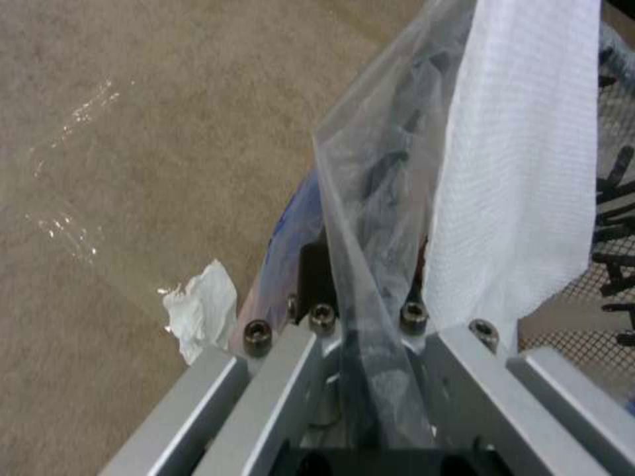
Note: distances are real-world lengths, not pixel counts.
The straight-line distance between pixel (161, 93) and pixel (182, 40) is 108 millimeters.
Of the two, pixel (323, 80) and pixel (35, 415), the one nearest the camera is pixel (35, 415).
Pixel (161, 93) sits 550 millimeters from the camera.
Pixel (69, 190) and pixel (31, 290) are 115 millimeters apart.
The z-distance from the camera to pixel (182, 40) is 605 millimeters.
In camera coordinates, pixel (241, 186) has a depth of 515 millimeters.
From the viewpoint of this photo, pixel (31, 290) is 397 millimeters away.
Looking through the camera, pixel (69, 190) is about 454 millimeters away.
